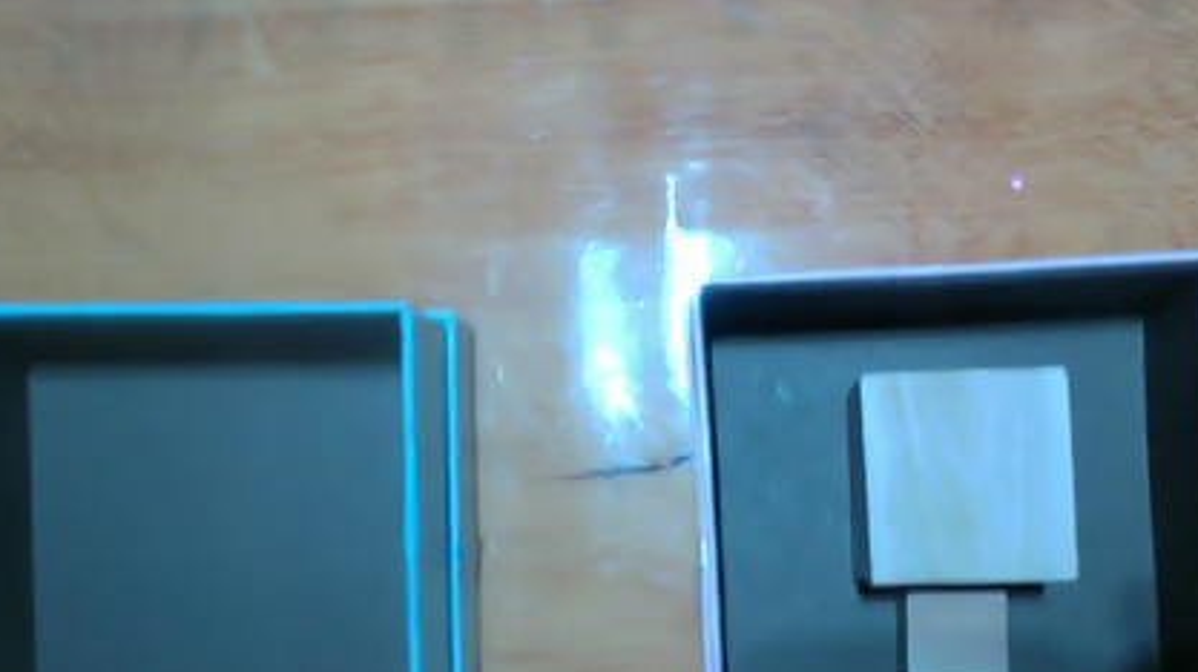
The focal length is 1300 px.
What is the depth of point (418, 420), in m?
0.366
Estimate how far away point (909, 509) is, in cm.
36.5
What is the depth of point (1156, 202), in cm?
42.9
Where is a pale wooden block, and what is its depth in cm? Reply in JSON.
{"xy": [969, 449], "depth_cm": 36.3}
